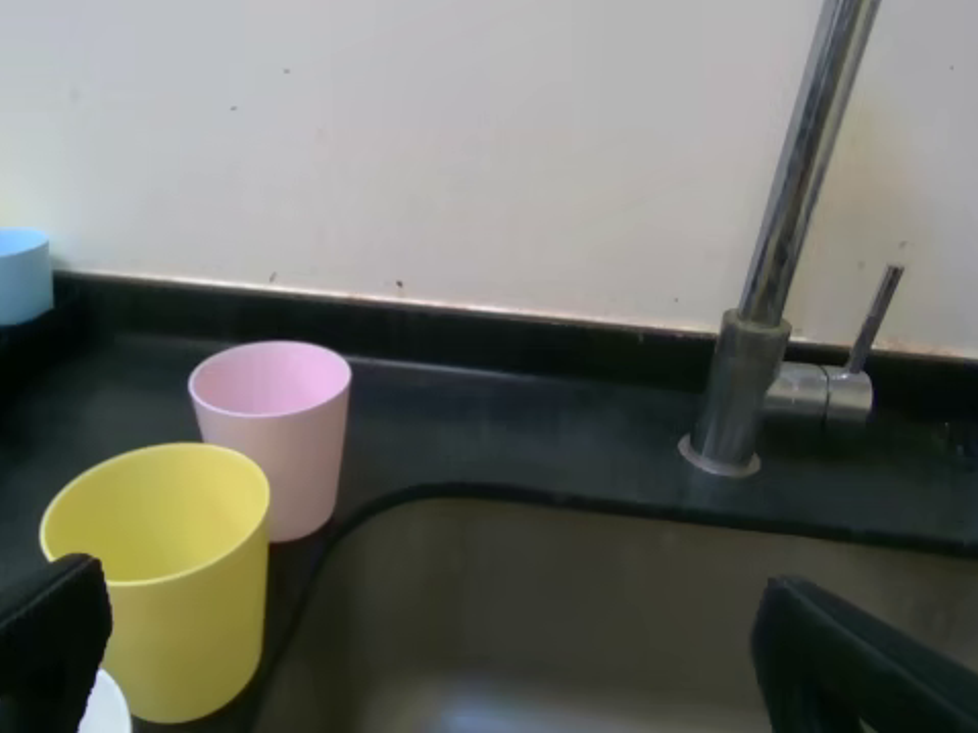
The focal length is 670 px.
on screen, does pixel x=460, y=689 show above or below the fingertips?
Below.
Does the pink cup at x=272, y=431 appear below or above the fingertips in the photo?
Above.
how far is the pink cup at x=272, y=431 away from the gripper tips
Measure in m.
0.21 m.
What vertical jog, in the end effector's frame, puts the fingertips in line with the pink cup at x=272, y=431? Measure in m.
0.08 m down.
